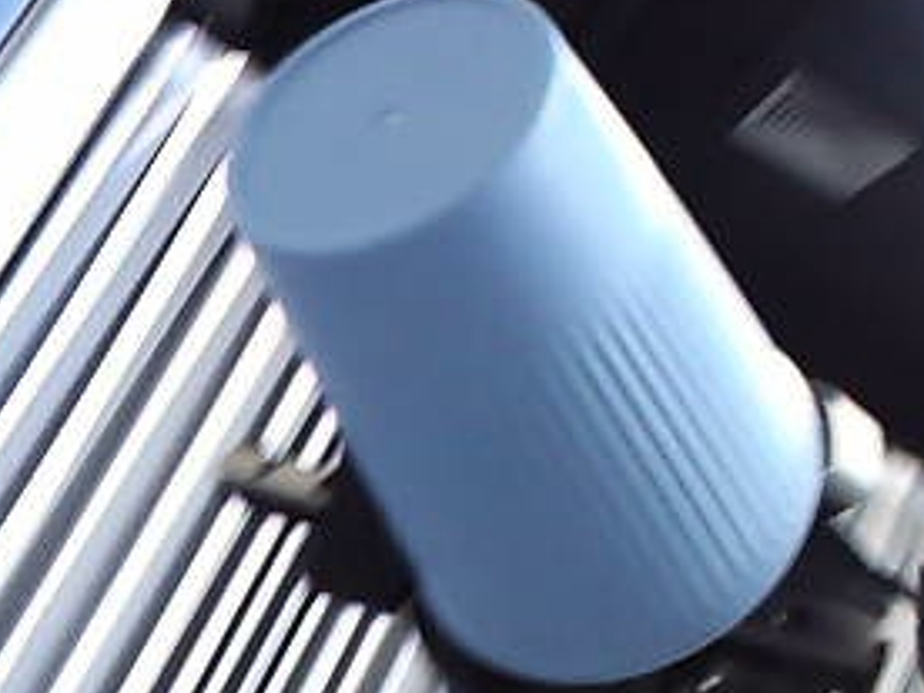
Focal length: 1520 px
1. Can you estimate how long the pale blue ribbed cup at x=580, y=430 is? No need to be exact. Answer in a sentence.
The length of the pale blue ribbed cup at x=580, y=430 is about 0.13 m.
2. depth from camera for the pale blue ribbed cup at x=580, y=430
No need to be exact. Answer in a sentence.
Relative to the camera, the pale blue ribbed cup at x=580, y=430 sits at a depth of 0.26 m.
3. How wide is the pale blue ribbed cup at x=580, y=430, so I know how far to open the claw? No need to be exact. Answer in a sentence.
The estimated width of the pale blue ribbed cup at x=580, y=430 is 0.07 m.
